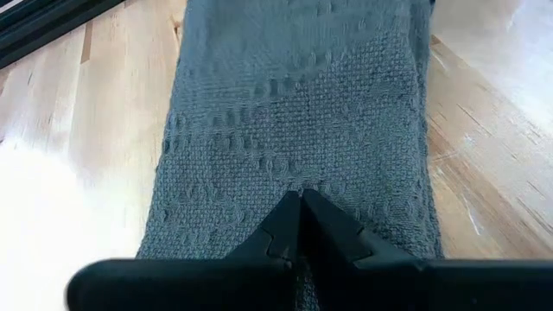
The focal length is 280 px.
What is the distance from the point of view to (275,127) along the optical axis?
118 millimetres

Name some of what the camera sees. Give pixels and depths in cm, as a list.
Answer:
- towel (294,112): 11.8 cm

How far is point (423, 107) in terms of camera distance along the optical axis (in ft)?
0.361

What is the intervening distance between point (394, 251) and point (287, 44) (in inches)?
4.03

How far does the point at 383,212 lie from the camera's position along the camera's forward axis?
0.099m

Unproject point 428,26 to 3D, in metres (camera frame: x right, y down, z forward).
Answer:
(0.064, -0.056, 0.119)

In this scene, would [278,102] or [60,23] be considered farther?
[60,23]

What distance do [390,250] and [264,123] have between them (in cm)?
7.4

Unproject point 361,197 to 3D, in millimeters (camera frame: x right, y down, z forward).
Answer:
(30, 14, 103)

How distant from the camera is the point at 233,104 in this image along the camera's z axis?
124 millimetres

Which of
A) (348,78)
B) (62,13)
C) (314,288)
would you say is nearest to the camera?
(314,288)

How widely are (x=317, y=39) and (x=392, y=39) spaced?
3.2 centimetres

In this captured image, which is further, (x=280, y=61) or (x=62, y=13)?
(x=62, y=13)

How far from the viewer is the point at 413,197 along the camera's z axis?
9.8 centimetres

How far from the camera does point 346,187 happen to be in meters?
0.105

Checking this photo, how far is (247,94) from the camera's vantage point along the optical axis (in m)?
0.125

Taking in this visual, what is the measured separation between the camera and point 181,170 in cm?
11.9

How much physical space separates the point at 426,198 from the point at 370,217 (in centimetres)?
2.1
